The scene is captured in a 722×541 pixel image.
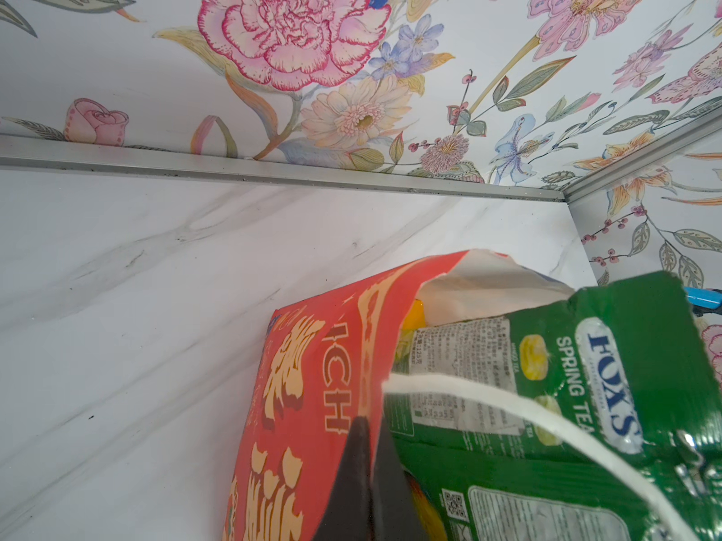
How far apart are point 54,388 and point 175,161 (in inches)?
9.04

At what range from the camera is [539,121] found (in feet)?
1.597

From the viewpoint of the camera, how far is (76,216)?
283mm

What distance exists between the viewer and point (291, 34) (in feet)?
0.890

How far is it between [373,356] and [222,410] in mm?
255

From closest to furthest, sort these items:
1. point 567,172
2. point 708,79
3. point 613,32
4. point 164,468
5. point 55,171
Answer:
point 164,468
point 55,171
point 613,32
point 708,79
point 567,172

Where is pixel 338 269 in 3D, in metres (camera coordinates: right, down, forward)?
(-0.028, -0.001, 0.387)

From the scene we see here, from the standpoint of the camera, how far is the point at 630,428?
7.1cm

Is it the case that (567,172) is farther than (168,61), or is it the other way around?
(567,172)

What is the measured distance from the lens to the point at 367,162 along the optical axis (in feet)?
1.538

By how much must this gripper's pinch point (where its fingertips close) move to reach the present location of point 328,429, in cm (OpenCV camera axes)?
(-1.3, 0.4, 1.4)

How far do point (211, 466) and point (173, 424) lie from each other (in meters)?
0.048

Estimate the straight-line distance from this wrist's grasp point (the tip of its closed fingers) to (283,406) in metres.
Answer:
0.074

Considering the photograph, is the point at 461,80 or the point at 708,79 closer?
the point at 461,80

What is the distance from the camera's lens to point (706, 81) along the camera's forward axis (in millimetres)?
463

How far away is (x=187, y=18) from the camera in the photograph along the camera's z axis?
240 millimetres

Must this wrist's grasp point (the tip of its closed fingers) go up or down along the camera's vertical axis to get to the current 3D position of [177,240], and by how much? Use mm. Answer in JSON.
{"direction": "up", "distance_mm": 77}

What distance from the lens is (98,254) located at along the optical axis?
282 millimetres

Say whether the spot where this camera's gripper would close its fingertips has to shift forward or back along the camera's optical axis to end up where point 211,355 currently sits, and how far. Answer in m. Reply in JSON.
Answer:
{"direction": "forward", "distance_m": 0.204}

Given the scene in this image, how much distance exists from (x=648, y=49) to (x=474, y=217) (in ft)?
0.975

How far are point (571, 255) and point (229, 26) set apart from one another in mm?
722

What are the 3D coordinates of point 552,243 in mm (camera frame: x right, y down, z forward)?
(408, -54, 635)

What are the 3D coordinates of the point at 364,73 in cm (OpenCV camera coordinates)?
(0.4, -20.1, 32.6)

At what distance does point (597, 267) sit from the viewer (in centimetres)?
74.1

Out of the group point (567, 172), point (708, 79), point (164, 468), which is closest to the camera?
point (164, 468)

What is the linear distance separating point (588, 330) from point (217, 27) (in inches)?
12.61

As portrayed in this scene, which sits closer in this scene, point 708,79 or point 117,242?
point 117,242
